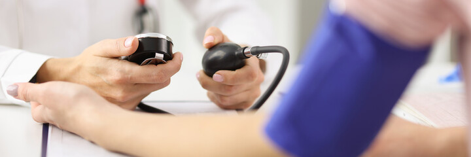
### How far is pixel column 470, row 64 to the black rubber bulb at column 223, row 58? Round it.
0.39 meters.

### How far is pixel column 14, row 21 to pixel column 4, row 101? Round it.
0.21 meters.

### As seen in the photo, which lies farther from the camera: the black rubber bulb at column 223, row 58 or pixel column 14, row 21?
Pixel column 14, row 21.

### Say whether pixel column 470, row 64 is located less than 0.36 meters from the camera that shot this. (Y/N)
N.

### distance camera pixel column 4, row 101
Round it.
0.84 meters.

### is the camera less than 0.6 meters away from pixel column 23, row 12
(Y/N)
N.

